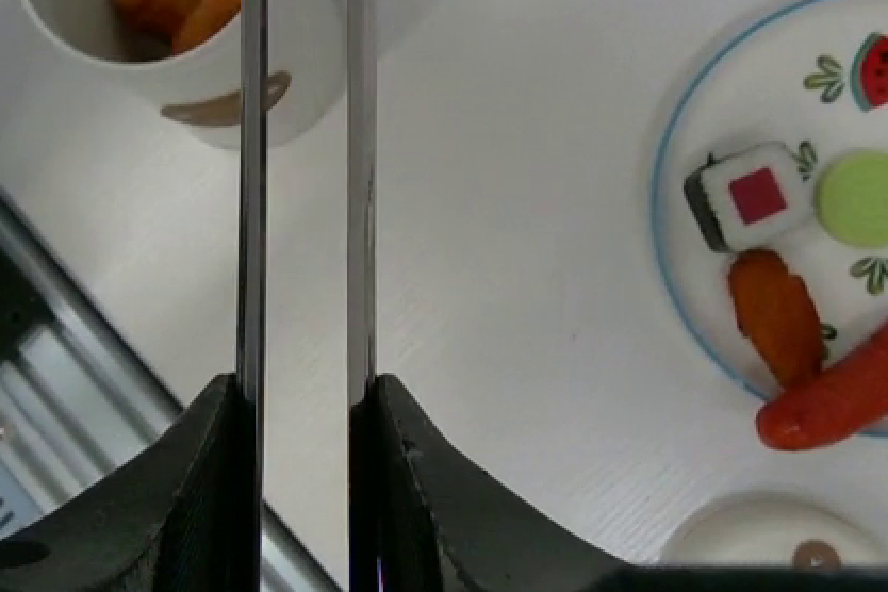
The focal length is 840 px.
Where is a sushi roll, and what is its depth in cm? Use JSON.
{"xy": [748, 196], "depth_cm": 37.1}
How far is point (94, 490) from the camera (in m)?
0.09
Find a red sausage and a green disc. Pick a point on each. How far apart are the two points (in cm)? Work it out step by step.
Red sausage: pixel (848, 388), depth ≈ 35.1 cm
Green disc: pixel (869, 196), depth ≈ 38.1 cm
Offset in the image plane ≈ 8.9 cm
Depth offset = 38.1 - 35.1 = 3.0 cm
Straight-line distance = sqrt(offset in the image plane^2 + depth offset^2) = sqrt(8.9^2 + 3.0^2) = 9.4 cm
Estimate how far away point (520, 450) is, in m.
0.42
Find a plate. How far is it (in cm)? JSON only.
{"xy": [667, 160], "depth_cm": 39.6}
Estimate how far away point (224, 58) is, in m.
0.31
